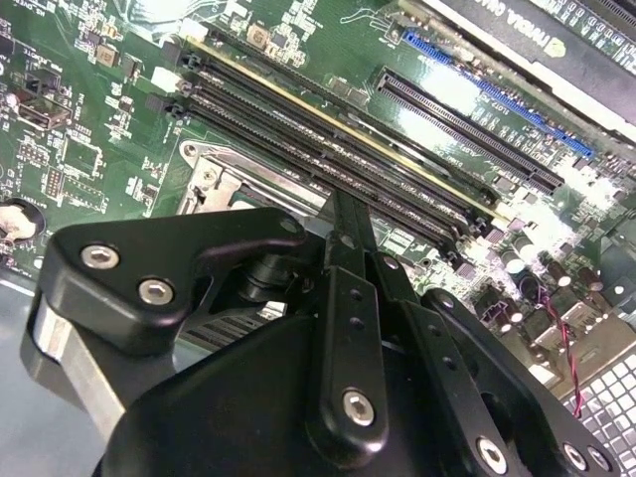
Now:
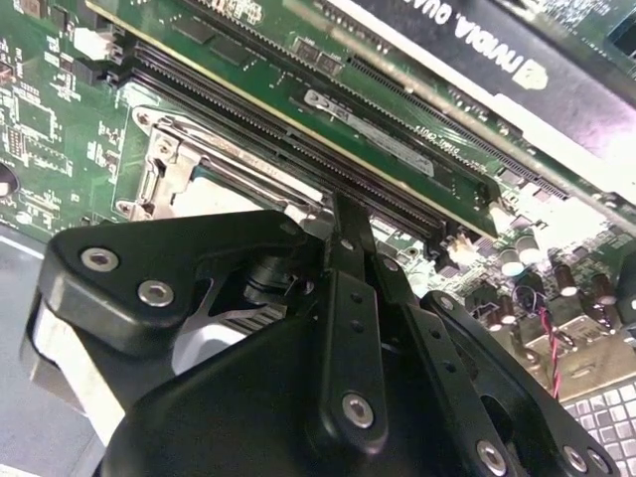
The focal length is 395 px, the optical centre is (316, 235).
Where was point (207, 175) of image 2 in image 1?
[245, 199]
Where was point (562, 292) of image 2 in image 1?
[560, 283]
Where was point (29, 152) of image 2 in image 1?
[65, 192]
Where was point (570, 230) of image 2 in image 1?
[556, 227]
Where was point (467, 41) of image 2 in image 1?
[515, 26]
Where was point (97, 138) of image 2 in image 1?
[140, 173]
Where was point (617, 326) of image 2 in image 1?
[608, 310]
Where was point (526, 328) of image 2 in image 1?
[533, 326]
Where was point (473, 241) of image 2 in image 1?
[485, 237]
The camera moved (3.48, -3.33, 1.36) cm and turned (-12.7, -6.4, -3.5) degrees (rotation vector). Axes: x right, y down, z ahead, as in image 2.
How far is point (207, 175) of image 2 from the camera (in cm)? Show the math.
In image 1: (245, 199)
Lens distortion: small
With the camera's turn undone = (245, 199) rotated by (12.7, 6.4, 3.5) degrees = (293, 105)
Parallax in x = 293 - 207 = 86 px
Pixels from centre = 293 - 316 = -23 px
Depth = (focal length * move right - pixels from centre * move ahead) / parallax = (395 * 3.48 - (-23) * 1.36) / 86 = (1374.6 - (-31.28)) / 86 = 1405.88 / 86 = 16.3 cm
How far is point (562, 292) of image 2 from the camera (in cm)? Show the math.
In image 1: (560, 283)
Lens distortion: small
With the camera's turn undone = (560, 283) rotated by (12.7, 6.4, 3.5) degrees = (623, 213)
Parallax in y = 213 - 292 = -79 px
Pixels from centre = 213 - 235 = -22 px
Depth = (focal length * move down - pixels from centre * move ahead) / parallax = (395 * (-3.33) - (-22) * 1.36) / (-79) = (-1315.35 - (-29.92)) / (-79) = -1285.43 / (-79) = 16.3 cm
